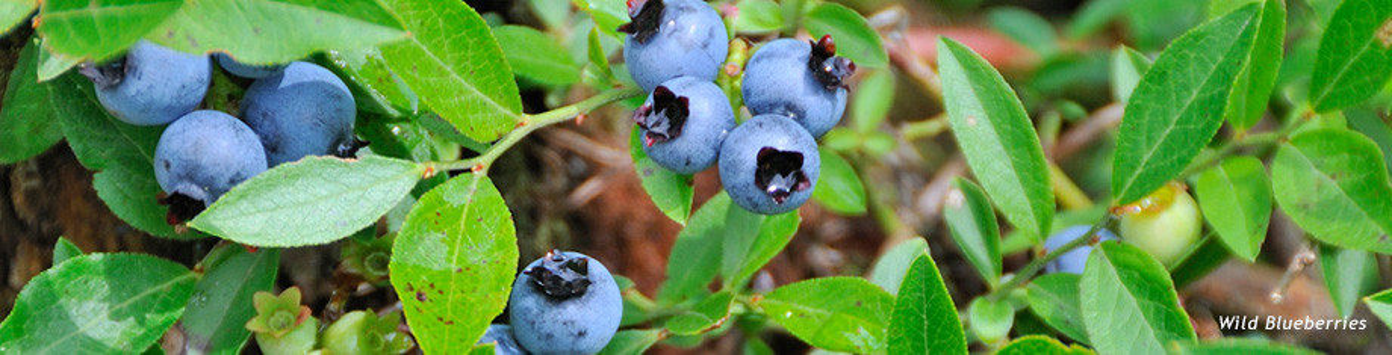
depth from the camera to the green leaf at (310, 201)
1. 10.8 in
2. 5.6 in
2.
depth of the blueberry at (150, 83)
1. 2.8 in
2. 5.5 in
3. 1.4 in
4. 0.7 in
2.
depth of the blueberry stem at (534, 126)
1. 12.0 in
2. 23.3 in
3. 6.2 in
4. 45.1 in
3.
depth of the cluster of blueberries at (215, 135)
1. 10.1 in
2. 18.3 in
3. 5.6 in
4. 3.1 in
3.
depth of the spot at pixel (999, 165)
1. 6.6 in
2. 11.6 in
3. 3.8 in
1.
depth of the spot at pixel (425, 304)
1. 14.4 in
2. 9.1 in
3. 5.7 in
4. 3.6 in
3.
